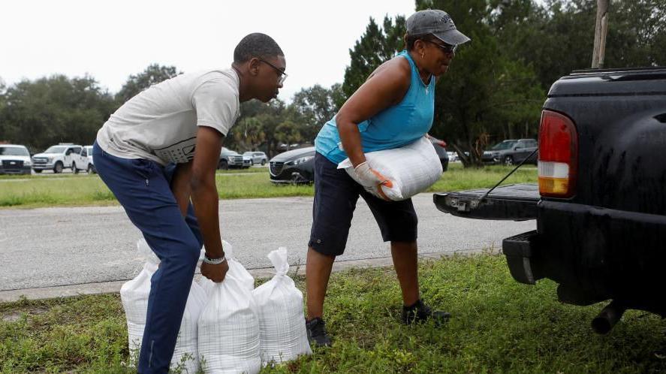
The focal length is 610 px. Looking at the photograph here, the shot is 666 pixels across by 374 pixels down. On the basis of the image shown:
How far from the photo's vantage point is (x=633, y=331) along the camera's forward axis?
3.36m

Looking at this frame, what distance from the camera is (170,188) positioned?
288 cm

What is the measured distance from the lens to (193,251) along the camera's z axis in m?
2.48

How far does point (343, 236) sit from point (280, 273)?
48cm

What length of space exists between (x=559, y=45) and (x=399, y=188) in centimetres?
3794

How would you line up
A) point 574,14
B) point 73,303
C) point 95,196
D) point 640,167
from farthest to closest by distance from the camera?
point 574,14 > point 95,196 > point 73,303 > point 640,167

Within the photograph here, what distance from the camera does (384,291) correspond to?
4.12 metres

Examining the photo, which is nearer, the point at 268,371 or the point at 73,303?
the point at 268,371

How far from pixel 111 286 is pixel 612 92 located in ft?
11.7

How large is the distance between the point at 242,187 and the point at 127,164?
1165 cm

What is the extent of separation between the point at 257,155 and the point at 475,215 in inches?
1764

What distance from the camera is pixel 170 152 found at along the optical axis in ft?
8.72

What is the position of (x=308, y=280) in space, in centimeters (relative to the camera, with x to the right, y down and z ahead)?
(-13, 49, 323)

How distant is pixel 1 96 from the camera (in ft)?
175

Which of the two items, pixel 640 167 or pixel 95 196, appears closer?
pixel 640 167

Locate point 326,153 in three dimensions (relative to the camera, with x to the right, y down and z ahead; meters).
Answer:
(-0.03, -0.18, 3.28)

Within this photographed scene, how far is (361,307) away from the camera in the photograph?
148 inches

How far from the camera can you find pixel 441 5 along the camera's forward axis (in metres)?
22.0

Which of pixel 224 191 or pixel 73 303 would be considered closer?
pixel 73 303

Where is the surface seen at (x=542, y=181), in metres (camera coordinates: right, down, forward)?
(0.84, -0.02, 2.44)

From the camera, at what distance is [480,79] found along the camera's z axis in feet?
72.7

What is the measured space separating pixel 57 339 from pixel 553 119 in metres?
2.62

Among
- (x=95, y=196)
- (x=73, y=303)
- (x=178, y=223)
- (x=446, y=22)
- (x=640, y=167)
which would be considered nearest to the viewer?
(x=640, y=167)
